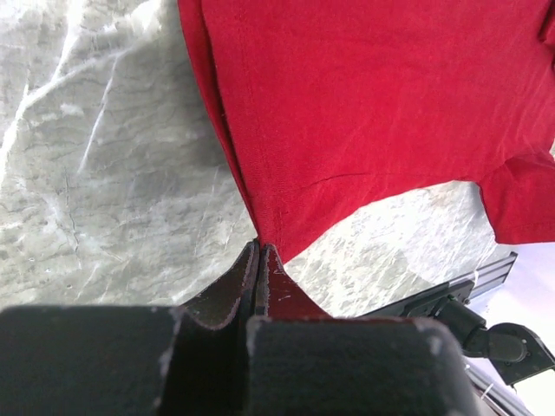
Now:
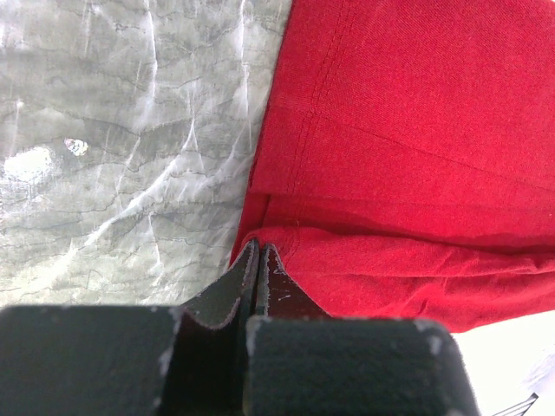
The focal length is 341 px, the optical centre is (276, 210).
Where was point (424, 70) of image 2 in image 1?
out of view
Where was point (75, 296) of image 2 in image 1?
out of view
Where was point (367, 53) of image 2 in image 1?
out of view
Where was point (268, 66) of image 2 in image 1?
out of view
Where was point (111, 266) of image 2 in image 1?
out of view
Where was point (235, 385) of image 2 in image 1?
on the gripper
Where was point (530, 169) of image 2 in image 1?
out of view
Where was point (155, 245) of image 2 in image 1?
out of view
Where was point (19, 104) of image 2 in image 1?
out of view
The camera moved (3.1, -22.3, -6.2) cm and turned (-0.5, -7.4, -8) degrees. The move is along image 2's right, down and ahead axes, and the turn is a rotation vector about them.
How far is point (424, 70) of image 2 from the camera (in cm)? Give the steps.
In image 1: out of view, so can't triangulate
Depth by eye ≈ 16.5 cm
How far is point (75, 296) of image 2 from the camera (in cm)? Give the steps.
In image 1: out of view, so can't triangulate
Depth by eye ≈ 15.2 cm
